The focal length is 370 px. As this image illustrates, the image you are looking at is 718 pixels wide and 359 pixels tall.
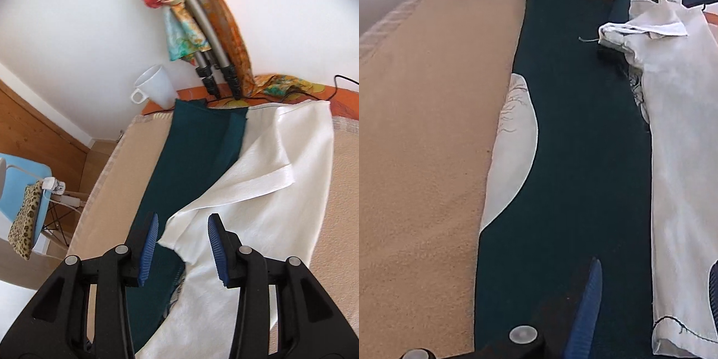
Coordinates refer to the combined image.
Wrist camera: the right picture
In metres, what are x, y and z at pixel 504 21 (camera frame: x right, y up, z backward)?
(-0.052, 0.194, -0.430)

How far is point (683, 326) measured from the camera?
154 millimetres

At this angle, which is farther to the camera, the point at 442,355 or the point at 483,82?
the point at 483,82

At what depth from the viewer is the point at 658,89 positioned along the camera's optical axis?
0.333 m

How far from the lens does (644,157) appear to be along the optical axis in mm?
261

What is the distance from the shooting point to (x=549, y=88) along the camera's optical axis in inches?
12.45

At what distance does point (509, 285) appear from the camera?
18.7 centimetres

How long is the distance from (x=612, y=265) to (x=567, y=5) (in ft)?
1.314

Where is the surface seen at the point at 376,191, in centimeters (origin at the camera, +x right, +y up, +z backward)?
(-11.3, -0.8, -23.5)

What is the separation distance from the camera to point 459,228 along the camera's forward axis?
216 mm

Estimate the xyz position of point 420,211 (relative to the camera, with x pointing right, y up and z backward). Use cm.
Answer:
(-7.6, -2.0, -22.5)

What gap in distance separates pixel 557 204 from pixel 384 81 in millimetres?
225

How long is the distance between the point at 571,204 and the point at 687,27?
0.388m

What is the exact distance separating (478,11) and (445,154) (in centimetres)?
28.1

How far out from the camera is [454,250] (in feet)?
0.672

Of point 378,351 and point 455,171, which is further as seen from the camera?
point 455,171

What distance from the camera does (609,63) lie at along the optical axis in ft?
1.175

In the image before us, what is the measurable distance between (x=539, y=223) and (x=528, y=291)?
0.044m

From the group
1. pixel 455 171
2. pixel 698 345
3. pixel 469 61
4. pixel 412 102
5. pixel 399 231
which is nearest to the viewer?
pixel 698 345

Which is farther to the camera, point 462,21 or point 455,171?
point 462,21

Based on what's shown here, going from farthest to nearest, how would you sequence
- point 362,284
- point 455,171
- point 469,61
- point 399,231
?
point 469,61
point 455,171
point 399,231
point 362,284

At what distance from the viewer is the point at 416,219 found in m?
0.220

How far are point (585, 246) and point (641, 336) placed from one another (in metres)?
0.060
